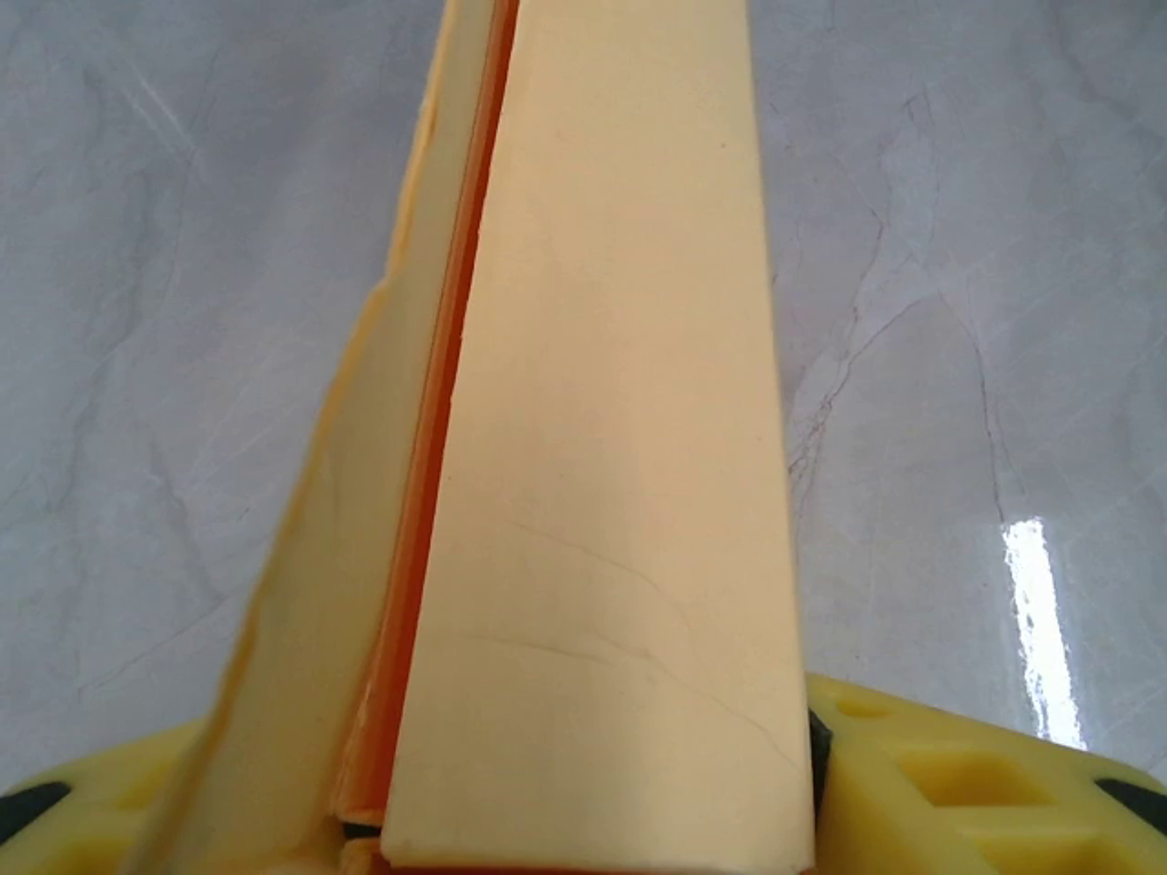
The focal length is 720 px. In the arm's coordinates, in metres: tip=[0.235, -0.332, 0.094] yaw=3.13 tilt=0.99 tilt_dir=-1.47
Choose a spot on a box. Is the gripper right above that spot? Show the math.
Box: pixel (620, 458)
Going straight down, the gripper lands at: (579, 710)
Gap right in the picture ~ 0.009 m
Gap up in the picture ~ 0.023 m
Picture right, in the arm's axes = (cos(yaw), sin(yaw)) = (cos(3.13), sin(3.13)) = (-1.000, 0.012)
Picture up, in the arm's axes = (-sin(yaw), cos(yaw)) = (-0.012, -1.000)
Move = gap right * picture right + gap up * picture up = 0.009 * (-1.000, 0.012) + 0.023 * (-0.012, -1.000) = (-0.009, -0.023) m
New position = tip + move = (0.235, -0.332) + (-0.009, -0.023) = (0.226, -0.355) m
Length of the move = sqrt((-0.009)**2 + (-0.023)**2) = 0.025 m
Lined up (within 0.02 m)? 0.025 >= 0.02, so no
